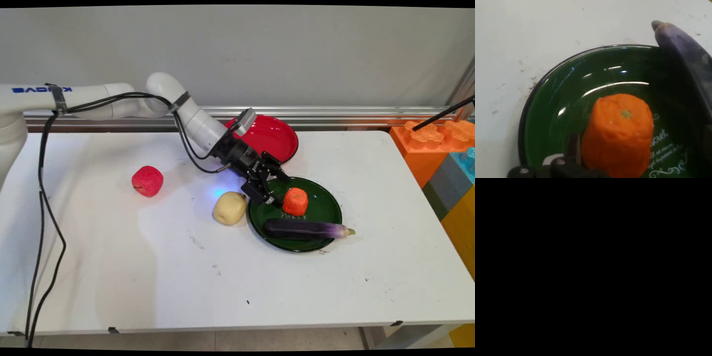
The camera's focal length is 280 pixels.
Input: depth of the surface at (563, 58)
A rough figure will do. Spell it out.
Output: Three hundred thirty-five millimetres.
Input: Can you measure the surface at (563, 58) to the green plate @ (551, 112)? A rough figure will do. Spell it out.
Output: One hundred millimetres.
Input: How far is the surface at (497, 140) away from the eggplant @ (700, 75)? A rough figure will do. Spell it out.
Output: One hundred eighty-eight millimetres.
